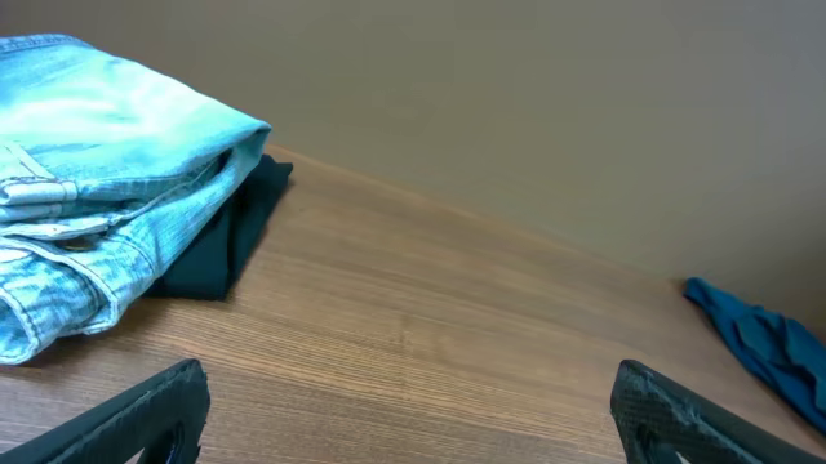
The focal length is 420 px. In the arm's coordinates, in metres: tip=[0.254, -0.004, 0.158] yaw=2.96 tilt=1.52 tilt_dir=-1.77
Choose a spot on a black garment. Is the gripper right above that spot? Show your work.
Black garment: pixel (199, 277)
Where the gripper would land: below the image
Error right in the image ≈ -0.105 m
Error up in the image ≈ 0.179 m
Image right, in the arm's axes = (cos(yaw), sin(yaw)) = (cos(2.96), sin(2.96)) = (-0.984, 0.181)
Image up, in the arm's axes = (-sin(yaw), cos(yaw)) = (-0.181, -0.984)
Move = error right × image right + error up × image up = -0.105 × (-0.984, 0.181) + 0.179 × (-0.181, -0.984) = (0.071, -0.195) m
Target = tip + move = (0.254, -0.004) + (0.071, -0.195) = (0.325, -0.199) m
Length of the move = √(0.071² + (-0.195)²) = 0.208 m
Lined up (within 0.02 m)? 0.208 ≥ 0.02, so no
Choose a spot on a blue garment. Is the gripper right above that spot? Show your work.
Blue garment: pixel (130, 154)
Where the gripper would land: below the image
Error right in the image ≈ -0.187 m
Error up in the image ≈ 0.234 m
Image right, in the arm's axes = (cos(yaw), sin(yaw)) = (cos(2.96), sin(2.96)) = (-0.984, 0.181)
Image up, in the arm's axes = (-sin(yaw), cos(yaw)) = (-0.181, -0.984)
Move = error right × image right + error up × image up = -0.187 × (-0.984, 0.181) + 0.234 × (-0.181, -0.984) = (0.142, -0.264) m
Target = tip + move = (0.254, -0.004) + (0.142, -0.264) = (0.396, -0.268) m
Length of the move = √(0.142² + (-0.264)²) = 0.300 m
Lined up (within 0.02 m)? 0.300 ≥ 0.02, so no
